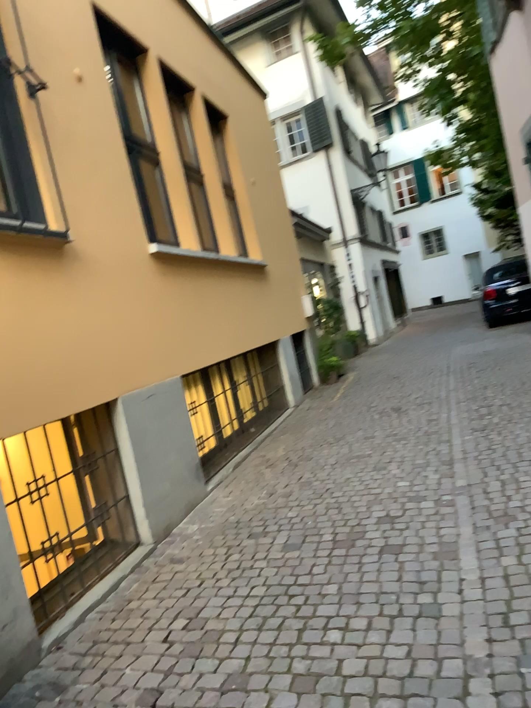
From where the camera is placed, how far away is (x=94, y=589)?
3334mm

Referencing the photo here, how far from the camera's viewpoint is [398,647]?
233 cm

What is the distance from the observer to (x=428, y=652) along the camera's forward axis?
226 centimetres

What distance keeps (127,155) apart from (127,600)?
3.39 metres

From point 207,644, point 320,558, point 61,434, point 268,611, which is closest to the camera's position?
point 207,644

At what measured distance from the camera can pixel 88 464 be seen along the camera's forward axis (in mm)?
3805

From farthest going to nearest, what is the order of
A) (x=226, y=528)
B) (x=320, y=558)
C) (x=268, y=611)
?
1. (x=226, y=528)
2. (x=320, y=558)
3. (x=268, y=611)

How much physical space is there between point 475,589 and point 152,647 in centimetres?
148

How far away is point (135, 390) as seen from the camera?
4207mm

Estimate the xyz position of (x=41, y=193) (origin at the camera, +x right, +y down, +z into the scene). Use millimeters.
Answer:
(-1356, -929, 3602)

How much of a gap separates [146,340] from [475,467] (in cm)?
257

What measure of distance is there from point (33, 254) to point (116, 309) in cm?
87

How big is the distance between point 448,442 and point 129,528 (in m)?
2.63

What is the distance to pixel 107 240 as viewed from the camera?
13.9 ft

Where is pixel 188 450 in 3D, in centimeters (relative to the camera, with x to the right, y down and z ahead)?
(-62, 86, 485)

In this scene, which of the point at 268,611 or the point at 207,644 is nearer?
the point at 207,644

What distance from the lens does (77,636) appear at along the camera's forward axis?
2.92 m

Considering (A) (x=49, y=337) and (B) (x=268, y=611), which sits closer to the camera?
(B) (x=268, y=611)

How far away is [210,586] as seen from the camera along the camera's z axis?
10.4 ft

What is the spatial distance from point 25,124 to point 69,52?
1047 millimetres

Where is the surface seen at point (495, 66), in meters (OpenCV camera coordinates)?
(0.81, -0.99, 2.08)

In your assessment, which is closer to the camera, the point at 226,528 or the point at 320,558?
the point at 320,558

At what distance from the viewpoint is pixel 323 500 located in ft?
13.7
